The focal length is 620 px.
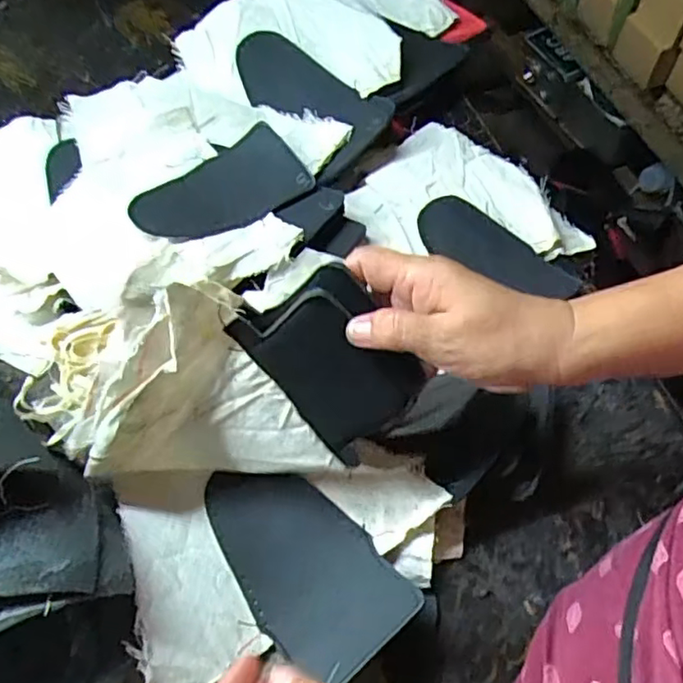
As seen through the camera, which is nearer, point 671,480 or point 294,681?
point 294,681

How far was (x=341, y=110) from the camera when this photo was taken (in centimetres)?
55.3

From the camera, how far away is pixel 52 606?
29.5cm

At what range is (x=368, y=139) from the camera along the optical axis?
1.772 ft

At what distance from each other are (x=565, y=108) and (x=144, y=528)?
3.945 feet

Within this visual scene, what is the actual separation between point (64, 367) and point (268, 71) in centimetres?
33.7

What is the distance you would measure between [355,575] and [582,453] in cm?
17.7

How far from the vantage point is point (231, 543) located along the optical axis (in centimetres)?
39.3

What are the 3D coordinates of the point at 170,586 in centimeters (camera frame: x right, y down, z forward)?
(-10.0, 14.3, 36.2)

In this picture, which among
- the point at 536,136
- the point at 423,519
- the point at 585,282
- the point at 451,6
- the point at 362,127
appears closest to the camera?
the point at 423,519

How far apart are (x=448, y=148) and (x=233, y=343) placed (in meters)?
0.31

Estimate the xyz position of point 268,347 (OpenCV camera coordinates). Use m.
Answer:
(-0.039, 0.003, 0.334)

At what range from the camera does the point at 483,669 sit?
373mm

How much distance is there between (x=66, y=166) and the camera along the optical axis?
1.741ft

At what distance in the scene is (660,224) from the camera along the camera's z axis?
966 mm

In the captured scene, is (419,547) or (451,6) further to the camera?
(451,6)

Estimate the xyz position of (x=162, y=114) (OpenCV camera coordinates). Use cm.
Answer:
(-16.0, -20.3, 55.3)

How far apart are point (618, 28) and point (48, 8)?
0.80 metres

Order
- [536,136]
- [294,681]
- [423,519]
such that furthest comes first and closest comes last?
[536,136] → [423,519] → [294,681]

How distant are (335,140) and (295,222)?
0.10 m

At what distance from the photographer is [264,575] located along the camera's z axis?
1.255 feet

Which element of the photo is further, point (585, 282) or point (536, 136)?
point (536, 136)

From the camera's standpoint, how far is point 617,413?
432mm
